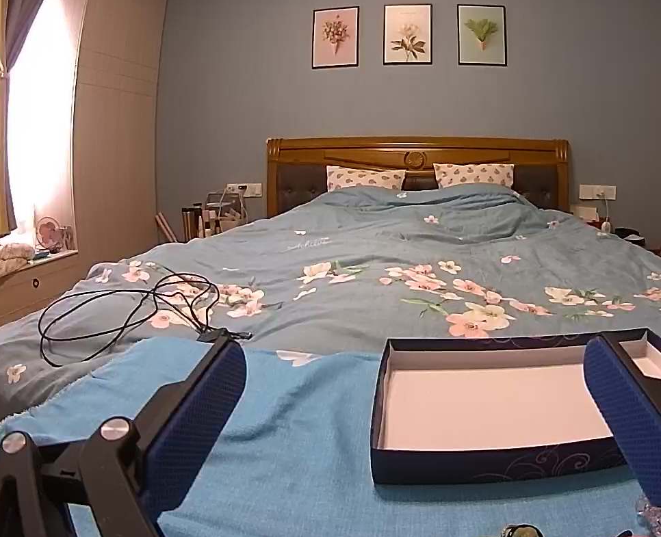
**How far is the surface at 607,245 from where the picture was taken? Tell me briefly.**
The surface at 607,245 is at a depth of 1.25 metres.

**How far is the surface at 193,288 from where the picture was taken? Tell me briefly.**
The surface at 193,288 is at a depth of 1.05 metres.

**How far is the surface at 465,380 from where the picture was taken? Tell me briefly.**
The surface at 465,380 is at a depth of 0.39 metres.

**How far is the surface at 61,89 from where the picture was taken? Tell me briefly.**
The surface at 61,89 is at a depth of 1.96 metres.

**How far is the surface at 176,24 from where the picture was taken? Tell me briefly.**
The surface at 176,24 is at a depth of 2.57 metres.

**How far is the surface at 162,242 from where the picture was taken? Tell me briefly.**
The surface at 162,242 is at a depth of 2.92 metres.

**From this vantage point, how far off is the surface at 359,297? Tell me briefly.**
The depth at the surface at 359,297 is 0.76 metres.

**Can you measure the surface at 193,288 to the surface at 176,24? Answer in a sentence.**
The real-world distance between the surface at 193,288 and the surface at 176,24 is approximately 2.48 metres.

